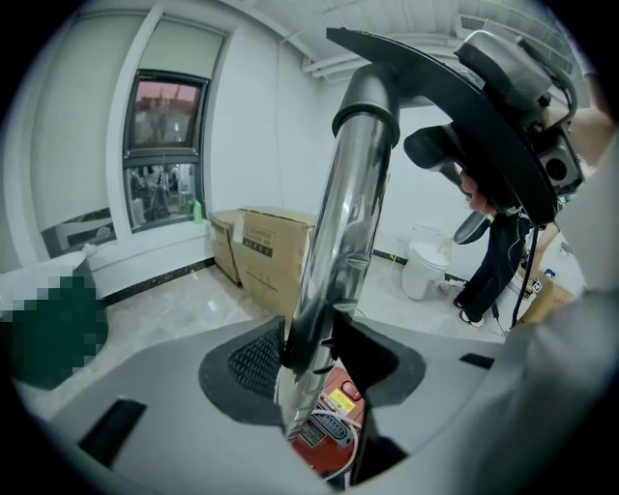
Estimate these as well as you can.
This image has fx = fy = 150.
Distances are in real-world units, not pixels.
As the crow flies, pixel [319, 158] to pixel [191, 256] is 206.2 cm.
As the crow flies, pixel [448, 262] to pixel [249, 294] is 160.5 cm.
As the crow flies, pixel [181, 279] to pixel [281, 131] is 188.7 cm.
The depth of pixel [209, 248] is 124.7 cm.
The range from the camera to pixel [281, 131] is 145.6 cm.
From the lens, pixel [448, 262] is about 95.7 cm away.
The z-distance from the camera to pixel [249, 294] is 98.1 cm.
